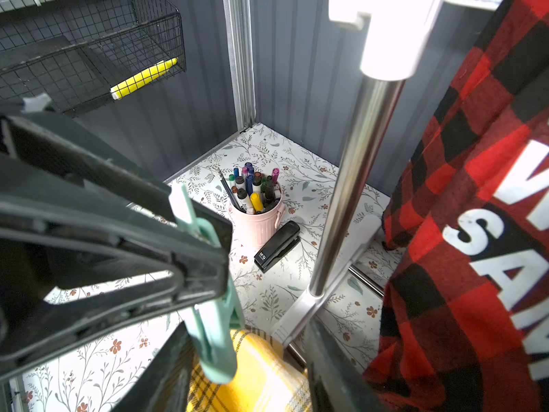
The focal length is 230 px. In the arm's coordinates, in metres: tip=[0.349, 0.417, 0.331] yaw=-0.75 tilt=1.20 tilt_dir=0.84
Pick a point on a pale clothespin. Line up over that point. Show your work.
Pale clothespin: pixel (219, 349)
Spot straight below the gripper: (263, 385)
Gap right in the image ≈ -0.011 m
Gap up in the image ≈ -0.007 m, after correcting for the viewing angle (in raw pixels, the point is above the landing spot)
Image right, in the arm's axes = (cos(yaw), sin(yaw)) = (cos(-0.75), sin(-0.75)) = (0.732, -0.682)
Image up, in the arm's axes = (-sin(yaw), cos(yaw)) = (0.682, 0.732)
Move = gap right × image right + gap up × image up = -0.011 × (0.732, -0.682) + (-0.007) × (0.682, 0.732) = (-0.013, 0.002) m
Goal = tip + move = (0.349, 0.417) + (-0.013, 0.002) = (0.336, 0.419) m
Distance to move = √((-0.013)² + 0.002²) = 0.013 m
Lined up before the move (within 0.02 m)? 0.013 < 0.02, so yes
